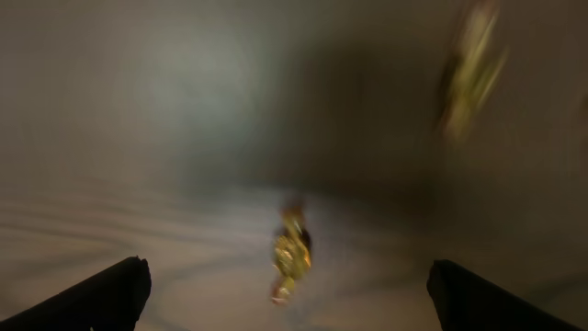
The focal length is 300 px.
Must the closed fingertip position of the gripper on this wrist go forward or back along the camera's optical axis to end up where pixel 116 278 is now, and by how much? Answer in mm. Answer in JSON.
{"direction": "back", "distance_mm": 19}

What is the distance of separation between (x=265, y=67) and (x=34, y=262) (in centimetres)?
17.8

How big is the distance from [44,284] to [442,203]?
9.35 inches

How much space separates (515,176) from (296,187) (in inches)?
4.52

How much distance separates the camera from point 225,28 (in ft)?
0.456

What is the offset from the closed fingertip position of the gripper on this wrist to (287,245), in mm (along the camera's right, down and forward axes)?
(-3, 13, 71)

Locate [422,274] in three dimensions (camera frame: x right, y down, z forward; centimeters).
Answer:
(7.5, 6.1, 17.4)

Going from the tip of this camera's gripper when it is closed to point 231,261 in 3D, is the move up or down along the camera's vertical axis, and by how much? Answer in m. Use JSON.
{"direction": "down", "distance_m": 0.023}

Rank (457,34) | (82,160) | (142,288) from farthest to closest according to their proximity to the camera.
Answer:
(82,160) > (457,34) > (142,288)

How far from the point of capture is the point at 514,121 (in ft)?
0.485

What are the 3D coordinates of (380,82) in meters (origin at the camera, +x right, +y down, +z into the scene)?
(0.043, -0.041, 0.144)

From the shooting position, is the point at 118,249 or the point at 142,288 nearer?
the point at 142,288

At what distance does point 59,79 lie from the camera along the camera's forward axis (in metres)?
0.148

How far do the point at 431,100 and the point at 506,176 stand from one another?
5.9 cm

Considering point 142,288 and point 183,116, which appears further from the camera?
point 183,116

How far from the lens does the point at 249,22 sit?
13.8 cm

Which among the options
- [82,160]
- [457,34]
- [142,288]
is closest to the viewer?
[142,288]

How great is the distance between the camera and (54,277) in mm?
180

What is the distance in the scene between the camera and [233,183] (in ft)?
0.528

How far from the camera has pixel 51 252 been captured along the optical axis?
6.88 inches

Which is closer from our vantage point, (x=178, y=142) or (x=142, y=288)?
(x=142, y=288)

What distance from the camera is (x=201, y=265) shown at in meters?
0.175

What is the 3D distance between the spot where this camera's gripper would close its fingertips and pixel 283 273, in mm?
82

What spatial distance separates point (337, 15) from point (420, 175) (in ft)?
0.293

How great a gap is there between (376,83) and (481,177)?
0.248ft

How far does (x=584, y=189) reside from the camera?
0.515 ft

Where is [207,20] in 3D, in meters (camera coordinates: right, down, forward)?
(-0.039, -0.068, 0.138)
